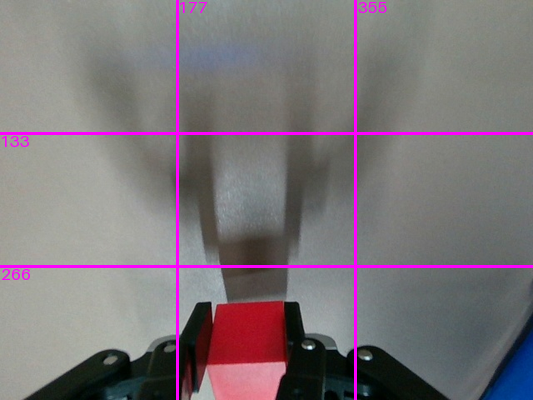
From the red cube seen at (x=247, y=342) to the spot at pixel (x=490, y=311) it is 170 millimeters.
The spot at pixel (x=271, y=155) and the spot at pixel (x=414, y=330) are 161 millimeters apart.
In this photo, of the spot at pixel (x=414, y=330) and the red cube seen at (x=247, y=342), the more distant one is the spot at pixel (x=414, y=330).
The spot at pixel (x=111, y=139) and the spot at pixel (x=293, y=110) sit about 81 millimeters from each other.
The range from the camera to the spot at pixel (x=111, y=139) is 141 millimeters.
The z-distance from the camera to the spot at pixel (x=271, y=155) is 149 millimeters.
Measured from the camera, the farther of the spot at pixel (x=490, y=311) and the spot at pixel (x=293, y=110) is the spot at pixel (x=490, y=311).
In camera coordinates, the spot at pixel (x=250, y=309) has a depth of 159 millimeters.
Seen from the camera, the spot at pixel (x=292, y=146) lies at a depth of 147 millimeters.
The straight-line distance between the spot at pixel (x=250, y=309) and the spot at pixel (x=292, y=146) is 82 millimeters.
